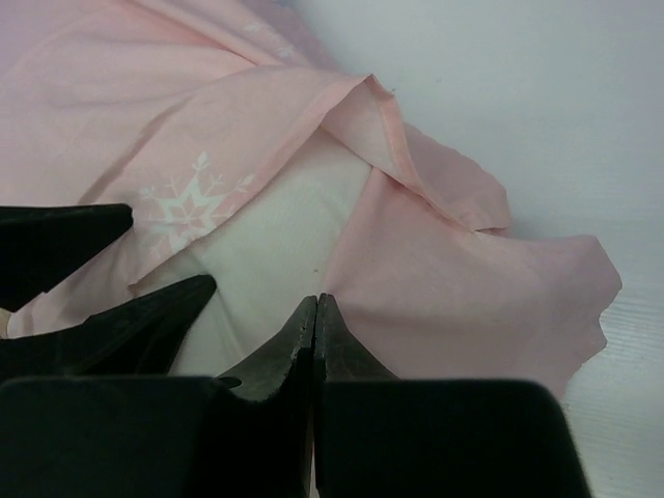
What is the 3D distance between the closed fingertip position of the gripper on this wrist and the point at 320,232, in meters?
0.043

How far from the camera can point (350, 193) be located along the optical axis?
185 mm

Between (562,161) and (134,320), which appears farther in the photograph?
(562,161)

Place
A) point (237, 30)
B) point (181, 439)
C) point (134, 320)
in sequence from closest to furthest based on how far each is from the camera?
point (181, 439)
point (134, 320)
point (237, 30)

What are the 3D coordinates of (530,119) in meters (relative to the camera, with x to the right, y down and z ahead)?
(0.165, -0.111, 0.342)

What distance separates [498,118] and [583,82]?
2.77 inches

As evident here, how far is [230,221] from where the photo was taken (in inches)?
7.51

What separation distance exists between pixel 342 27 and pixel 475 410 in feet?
1.566

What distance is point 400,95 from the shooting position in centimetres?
39.2

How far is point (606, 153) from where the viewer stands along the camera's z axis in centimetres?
31.5

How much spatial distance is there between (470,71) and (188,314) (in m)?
0.330

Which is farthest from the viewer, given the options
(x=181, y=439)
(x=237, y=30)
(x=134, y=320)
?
(x=237, y=30)

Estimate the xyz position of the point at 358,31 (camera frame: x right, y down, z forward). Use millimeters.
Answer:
(26, -232, 428)

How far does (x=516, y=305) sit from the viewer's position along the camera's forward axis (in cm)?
16.9

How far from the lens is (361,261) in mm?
172

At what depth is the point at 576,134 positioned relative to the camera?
326 millimetres

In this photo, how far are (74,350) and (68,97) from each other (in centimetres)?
20.4

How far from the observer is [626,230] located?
0.298 metres

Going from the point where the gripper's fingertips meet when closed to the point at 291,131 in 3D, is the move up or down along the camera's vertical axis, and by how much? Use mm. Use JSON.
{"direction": "up", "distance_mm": 73}

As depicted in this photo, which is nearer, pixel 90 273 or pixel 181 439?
pixel 181 439

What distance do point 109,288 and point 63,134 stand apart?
0.358 ft

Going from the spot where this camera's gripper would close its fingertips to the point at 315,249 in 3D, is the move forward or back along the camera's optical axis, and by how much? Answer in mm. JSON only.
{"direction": "forward", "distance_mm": 32}

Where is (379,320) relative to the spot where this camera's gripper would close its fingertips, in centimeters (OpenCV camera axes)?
(2.3, 0.8, 1.7)

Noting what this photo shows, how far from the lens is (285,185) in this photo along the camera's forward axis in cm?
18.8

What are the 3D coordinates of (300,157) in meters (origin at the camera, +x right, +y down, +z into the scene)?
(-0.016, -0.044, 0.191)

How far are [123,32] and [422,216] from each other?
0.238 m

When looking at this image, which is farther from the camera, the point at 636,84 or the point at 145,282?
the point at 636,84
